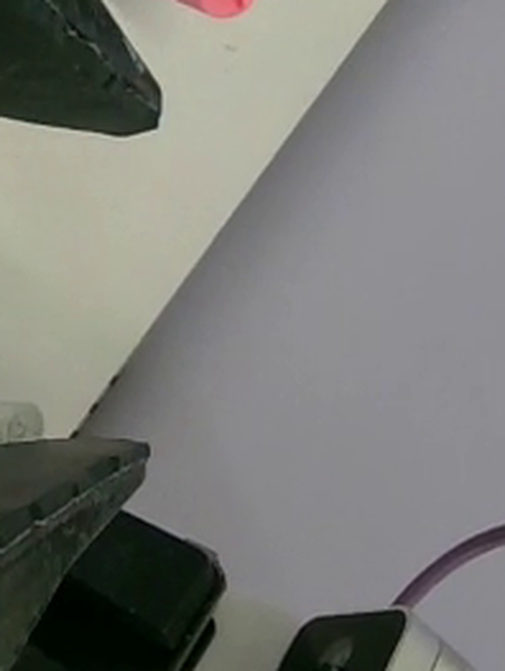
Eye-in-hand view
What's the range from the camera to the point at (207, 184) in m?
0.818 metres
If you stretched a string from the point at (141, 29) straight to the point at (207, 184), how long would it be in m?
0.164 metres
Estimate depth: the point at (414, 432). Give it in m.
0.766 metres
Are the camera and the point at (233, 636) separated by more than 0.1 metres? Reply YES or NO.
YES
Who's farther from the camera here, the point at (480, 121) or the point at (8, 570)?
The point at (480, 121)
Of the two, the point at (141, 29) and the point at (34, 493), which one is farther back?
The point at (141, 29)
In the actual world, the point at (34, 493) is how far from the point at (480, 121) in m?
0.796 metres
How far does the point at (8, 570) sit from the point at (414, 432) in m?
0.694 metres
